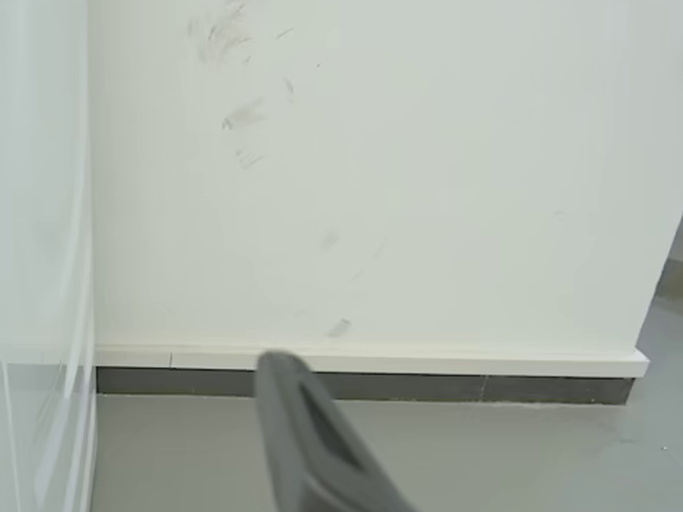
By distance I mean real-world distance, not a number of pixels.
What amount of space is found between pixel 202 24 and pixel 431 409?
565 mm

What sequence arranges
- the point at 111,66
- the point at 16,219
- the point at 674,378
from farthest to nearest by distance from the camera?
the point at 674,378 → the point at 111,66 → the point at 16,219

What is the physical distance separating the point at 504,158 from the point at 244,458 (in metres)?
0.45

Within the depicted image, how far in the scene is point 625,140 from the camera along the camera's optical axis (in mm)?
929

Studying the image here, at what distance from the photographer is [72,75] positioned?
0.53m

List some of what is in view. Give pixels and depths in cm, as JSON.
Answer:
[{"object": "wall", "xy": [371, 78], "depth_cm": 84.2}]

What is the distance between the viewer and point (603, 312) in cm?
101.2

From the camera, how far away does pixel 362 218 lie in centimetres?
90.1

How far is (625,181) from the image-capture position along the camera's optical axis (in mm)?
947

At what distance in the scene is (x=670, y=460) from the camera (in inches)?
38.95

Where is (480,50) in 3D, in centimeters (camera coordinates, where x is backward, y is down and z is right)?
(-85.6, -21.1, 13.4)

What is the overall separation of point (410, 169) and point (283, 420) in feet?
2.63

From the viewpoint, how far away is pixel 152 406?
927 mm

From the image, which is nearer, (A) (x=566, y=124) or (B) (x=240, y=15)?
(B) (x=240, y=15)

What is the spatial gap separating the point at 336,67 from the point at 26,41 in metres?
0.52

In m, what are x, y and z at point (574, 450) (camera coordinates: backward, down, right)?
(-0.979, 0.237, 0.272)

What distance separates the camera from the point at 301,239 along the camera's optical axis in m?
0.90

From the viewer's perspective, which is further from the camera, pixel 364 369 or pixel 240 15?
pixel 364 369
